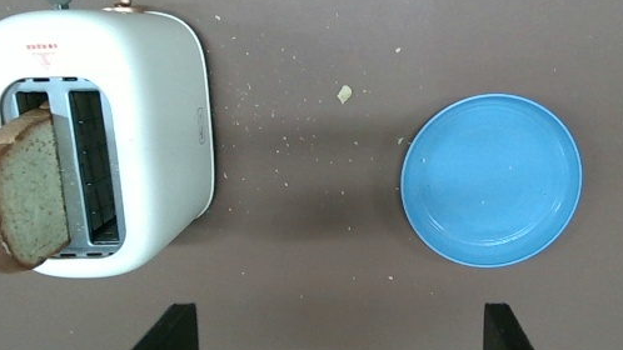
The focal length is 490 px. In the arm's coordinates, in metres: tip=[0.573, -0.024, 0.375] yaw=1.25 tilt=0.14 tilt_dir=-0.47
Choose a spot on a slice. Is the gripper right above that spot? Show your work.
Slice: at (16, 209)
Going straight down, the gripper lands at: (370, 110)
Offset right in the image: about -0.246 m
Offset up in the image: about -0.028 m
Image right, in the arm's axes = (cos(yaw), sin(yaw)) = (cos(1.25), sin(1.25)) = (0.315, 0.949)
Image up, in the arm's axes = (-sin(yaw), cos(yaw)) = (-0.949, 0.315)
Move = offset right * image right + offset up * image up = -0.246 * (0.315, 0.949) + (-0.028) * (-0.949, 0.315) = (-0.051, -0.242) m
New position = tip + move = (0.573, -0.024) + (-0.051, -0.242) = (0.522, -0.266) m
Length of the move = sqrt((-0.051)^2 + (-0.242)^2) = 0.247 m
Lined up (within 0.02 m)? 0.247 >= 0.02, so no
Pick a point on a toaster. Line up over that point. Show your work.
Toaster: at (120, 74)
Going straight down, the gripper lands at: (370, 110)
Offset right in the image: about -0.189 m
Offset up in the image: about 0.061 m
Image right, in the arm's axes = (cos(yaw), sin(yaw)) = (cos(1.25), sin(1.25)) = (0.315, 0.949)
Image up, in the arm's axes = (-sin(yaw), cos(yaw)) = (-0.949, 0.315)
Move = offset right * image right + offset up * image up = -0.189 * (0.315, 0.949) + 0.061 * (-0.949, 0.315) = (-0.117, -0.160) m
New position = tip + move = (0.573, -0.024) + (-0.117, -0.160) = (0.456, -0.184) m
Length of the move = sqrt((-0.117)^2 + (-0.160)^2) = 0.198 m
Lined up before moving (within 0.02 m)? 0.198 >= 0.02, so no
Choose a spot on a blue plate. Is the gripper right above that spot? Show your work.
Blue plate: at (489, 186)
Going straight down, the gripper lands at: (370, 110)
Offset right in the image: about 0.133 m
Offset up in the image: about -0.091 m
Image right, in the arm's axes = (cos(yaw), sin(yaw)) = (cos(1.25), sin(1.25)) = (0.315, 0.949)
Image up, in the arm's axes = (-sin(yaw), cos(yaw)) = (-0.949, 0.315)
Move = offset right * image right + offset up * image up = 0.133 * (0.315, 0.949) + (-0.091) * (-0.949, 0.315) = (0.128, 0.098) m
New position = tip + move = (0.573, -0.024) + (0.128, 0.098) = (0.701, 0.074) m
Length of the move = sqrt(0.128^2 + 0.098^2) = 0.161 m
Lined up (within 0.02 m)? 0.161 >= 0.02, so no
